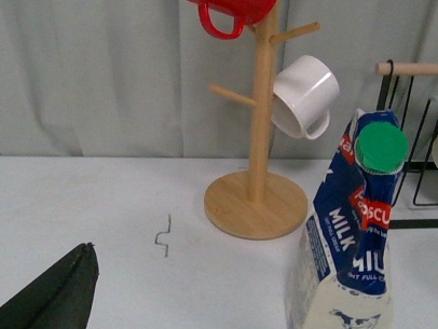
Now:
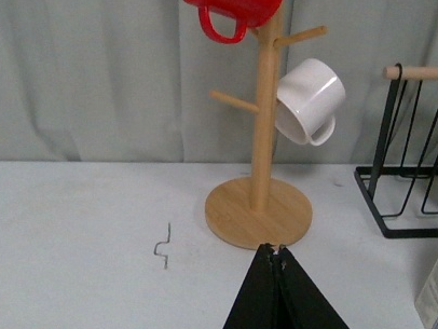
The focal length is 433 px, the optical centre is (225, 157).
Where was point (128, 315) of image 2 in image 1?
[131, 300]
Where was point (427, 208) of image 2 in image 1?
[419, 200]
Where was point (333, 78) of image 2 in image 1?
[328, 74]
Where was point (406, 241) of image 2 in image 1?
[398, 231]
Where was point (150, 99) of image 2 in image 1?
[151, 95]
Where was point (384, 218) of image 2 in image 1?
hidden
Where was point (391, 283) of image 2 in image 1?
hidden
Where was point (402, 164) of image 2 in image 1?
hidden
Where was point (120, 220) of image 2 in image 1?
[122, 212]
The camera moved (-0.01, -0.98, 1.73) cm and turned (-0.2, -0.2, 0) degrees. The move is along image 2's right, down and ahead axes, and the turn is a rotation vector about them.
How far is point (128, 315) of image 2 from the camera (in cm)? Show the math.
Same point in image 1: (131, 300)
Lens distortion: small
Without the rotation = (131, 300) rotated by (0.2, 0.2, 0) degrees = (133, 298)
Parallax in y = 298 - 315 = -17 px
Pixels from centre = 298 - 157 = 141 px
Depth = (focal length × move down - pixels from centre × move ahead) / parallax = (433 × (-0.98) - 141 × 1.73) / (-17) = (-424.34 - 243.93) / (-17) = -668.27 / (-17) = 39.3 cm
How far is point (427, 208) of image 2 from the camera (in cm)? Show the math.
Same point in image 1: (419, 200)
Lens distortion: small
Without the rotation = (419, 200) rotated by (0.2, 0.2, 0) degrees = (421, 199)
Parallax in y = 199 - 208 = -9 px, too small to triangulate
Depth ≈ 52.0 cm
